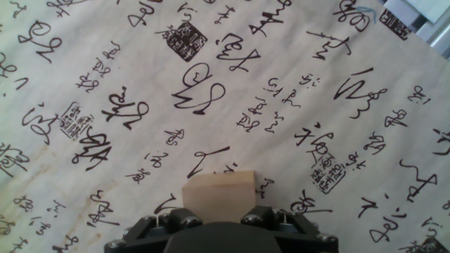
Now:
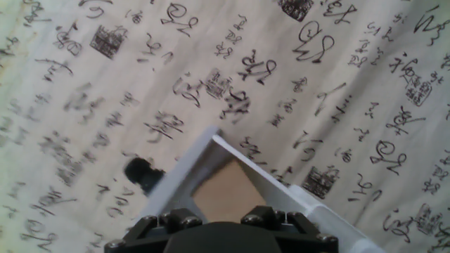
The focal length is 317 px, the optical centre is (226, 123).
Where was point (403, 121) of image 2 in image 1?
out of view
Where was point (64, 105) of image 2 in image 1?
out of view
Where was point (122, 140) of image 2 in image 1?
out of view
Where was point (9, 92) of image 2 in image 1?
out of view
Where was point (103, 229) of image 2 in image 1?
out of view
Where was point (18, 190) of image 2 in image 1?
out of view
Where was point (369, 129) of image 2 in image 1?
out of view
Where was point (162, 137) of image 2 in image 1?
out of view
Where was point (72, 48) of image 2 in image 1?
out of view
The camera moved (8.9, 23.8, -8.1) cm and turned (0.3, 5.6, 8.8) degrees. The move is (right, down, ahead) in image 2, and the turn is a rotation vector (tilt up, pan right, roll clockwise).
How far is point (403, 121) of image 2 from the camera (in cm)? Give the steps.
Same point in image 1: out of view, so can't triangulate
Depth by eye ≈ 38.8 cm
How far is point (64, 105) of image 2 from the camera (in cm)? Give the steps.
Same point in image 1: out of view, so can't triangulate
Depth by eye ≈ 38.0 cm
